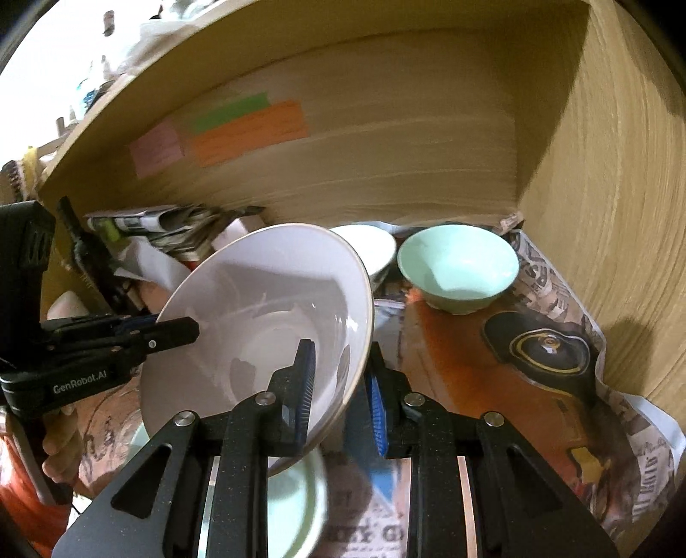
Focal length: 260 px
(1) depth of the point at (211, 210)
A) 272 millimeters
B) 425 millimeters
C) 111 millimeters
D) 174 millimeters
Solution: B) 425 millimeters
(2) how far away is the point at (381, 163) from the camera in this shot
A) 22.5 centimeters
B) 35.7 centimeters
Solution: B) 35.7 centimeters
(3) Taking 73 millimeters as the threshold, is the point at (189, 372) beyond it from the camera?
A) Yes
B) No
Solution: A) Yes
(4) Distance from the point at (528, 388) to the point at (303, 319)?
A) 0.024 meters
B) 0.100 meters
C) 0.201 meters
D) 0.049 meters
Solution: C) 0.201 meters
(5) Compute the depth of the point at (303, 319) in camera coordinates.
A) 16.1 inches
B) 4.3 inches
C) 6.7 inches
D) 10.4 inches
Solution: C) 6.7 inches
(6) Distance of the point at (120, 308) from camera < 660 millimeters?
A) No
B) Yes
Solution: B) Yes
